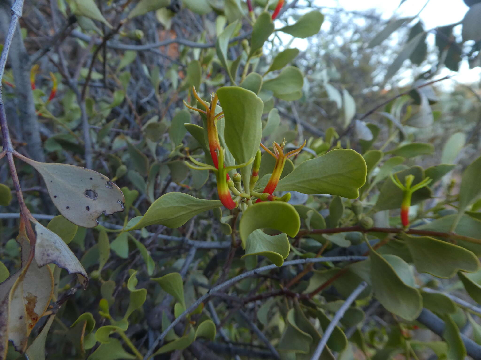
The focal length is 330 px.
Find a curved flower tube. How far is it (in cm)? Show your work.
Pixel: (211, 125)
Edges: (194, 86), (227, 178)
Apparent size = sqrt((227 - 194)**2 + (178 - 86)**2) = 98 px
Physical size ~ 3.4 cm
Depth = focal length * physical size / apparent size = 330 * 3.4 / 98 = 11.4 cm
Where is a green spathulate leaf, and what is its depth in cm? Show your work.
Pixel: (241, 125)
Edges: (237, 87), (248, 191)
Apparent size = sqrt((248 - 237)**2 + (191 - 87)**2) = 105 px
Physical size ~ 3.3 cm
Depth = focal length * physical size / apparent size = 330 * 3.3 / 105 = 10.4 cm
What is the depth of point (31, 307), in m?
0.119
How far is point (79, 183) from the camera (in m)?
0.124
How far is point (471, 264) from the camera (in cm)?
13.6
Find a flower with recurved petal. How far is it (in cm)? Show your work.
Pixel: (278, 164)
Edges: (258, 202), (285, 139)
Apparent size = sqrt((285 - 258)**2 + (202 - 139)**2) = 69 px
Physical size ~ 2.4 cm
Depth = focal length * physical size / apparent size = 330 * 2.4 / 69 = 11.5 cm
